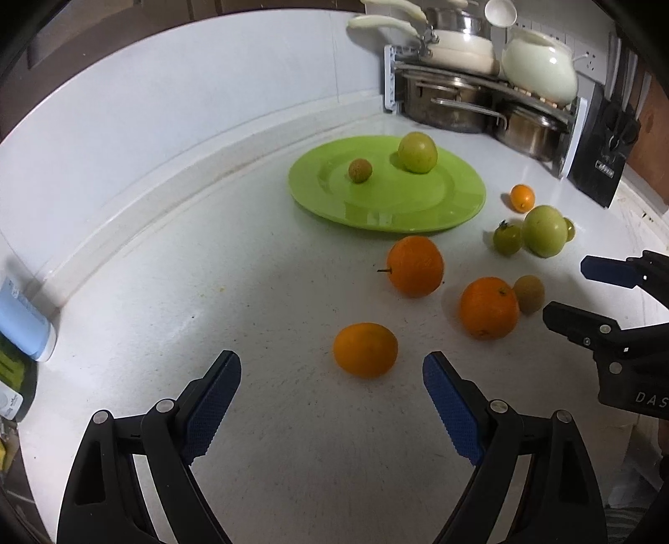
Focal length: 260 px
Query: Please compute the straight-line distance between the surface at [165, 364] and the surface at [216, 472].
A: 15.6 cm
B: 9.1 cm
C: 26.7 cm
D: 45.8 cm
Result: B: 9.1 cm
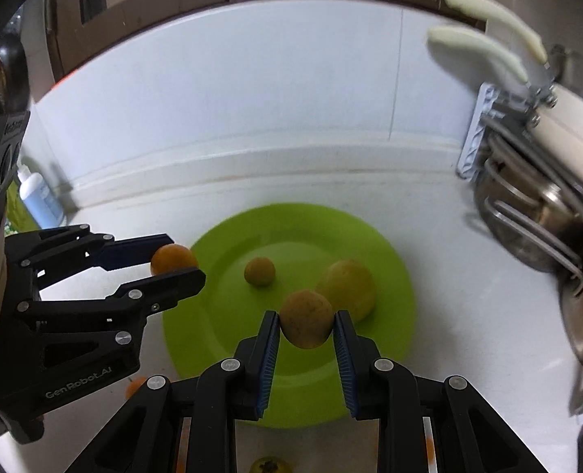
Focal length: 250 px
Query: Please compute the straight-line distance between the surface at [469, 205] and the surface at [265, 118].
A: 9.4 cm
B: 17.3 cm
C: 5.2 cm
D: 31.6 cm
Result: D: 31.6 cm
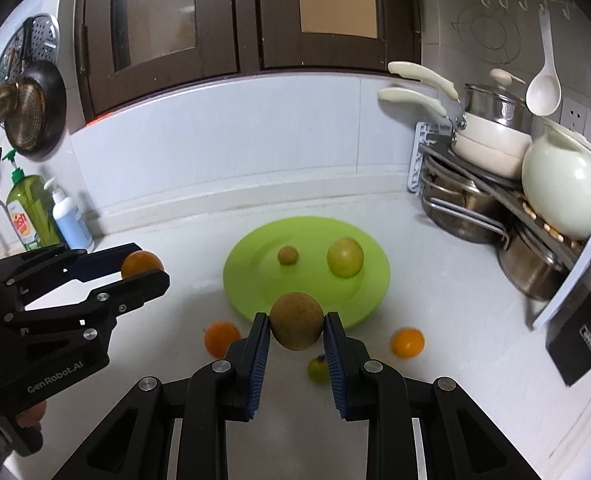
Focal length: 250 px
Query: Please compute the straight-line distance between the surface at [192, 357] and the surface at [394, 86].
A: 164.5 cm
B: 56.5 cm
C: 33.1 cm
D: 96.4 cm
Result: B: 56.5 cm
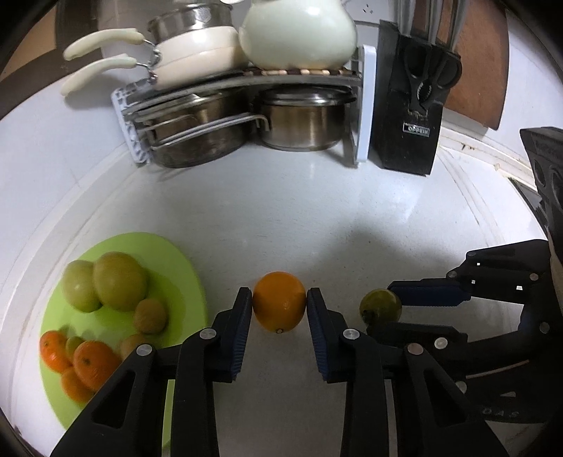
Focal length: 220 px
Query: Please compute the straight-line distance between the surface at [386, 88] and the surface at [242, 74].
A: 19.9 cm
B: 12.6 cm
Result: A: 19.9 cm
